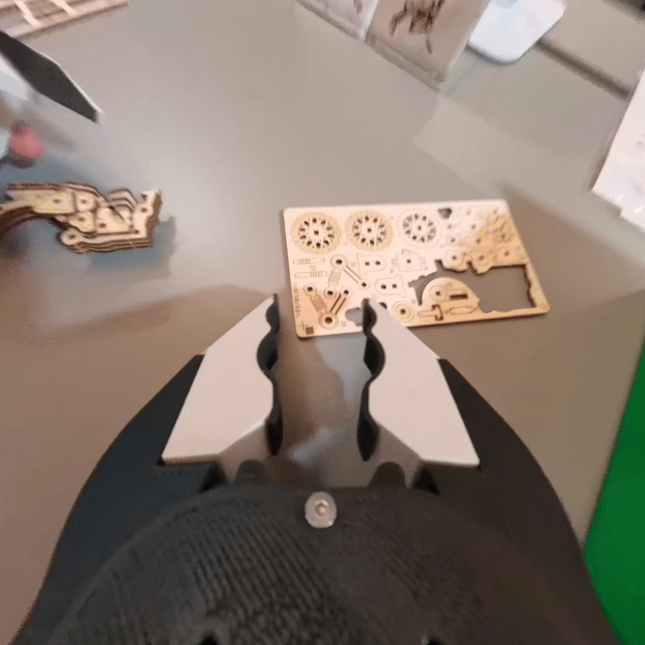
range delta the grey table located at (x=244, y=122) minus the wooden parts sheet located at (x=412, y=265) = 3cm
range delta the surface at (x=124, y=48) minus the surface at (x=176, y=218) = 4cm
range delta the surface at (x=80, y=63) minus the surface at (x=506, y=333) = 4cm
range to the surface at (x=224, y=196) = 18cm
spatial distance the surface at (x=298, y=293) to the wooden parts sheet located at (x=412, y=265) = 8cm
the surface at (x=125, y=390) z-depth = 14cm
the surface at (x=298, y=293) depth (from camera) = 16cm
